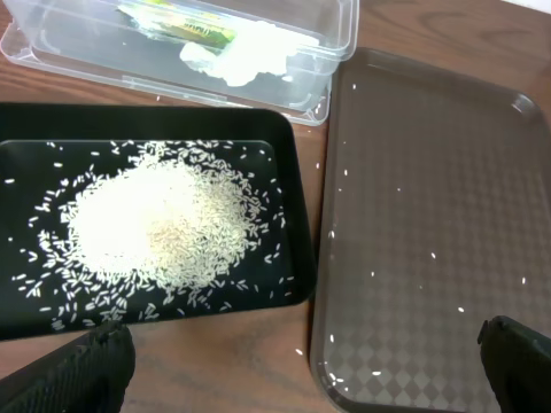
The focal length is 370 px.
Question: Need depth of pixel (247,383) from the camera. [centimetres] Leave out the unit.
Answer: 29.7

Question: Which is further off, pixel (305,240) or pixel (464,125)?
Answer: pixel (464,125)

Question: Please report the distance between the lens and pixel (210,87). [centimetres] Leave out the unit.
Answer: 39.7

Question: Pixel (519,250) or pixel (444,351): which one is nearer the camera?
Answer: pixel (444,351)

Question: what is distance between pixel (247,383) and pixel (464,125)
[centimetres] Leave out the unit.
Answer: 39.0

Question: Find the depth of pixel (346,274). [centimetres] Leave out the unit.
Answer: 34.5

Question: Tell me how far it is between pixel (444,351) and pixel (519,250). [centimetres] Leave out the unit.
Answer: 15.5

Question: What is the true 3D distance from pixel (210,87) to pixel (305,240), in centimetres? Leave out the unit.
Answer: 19.3

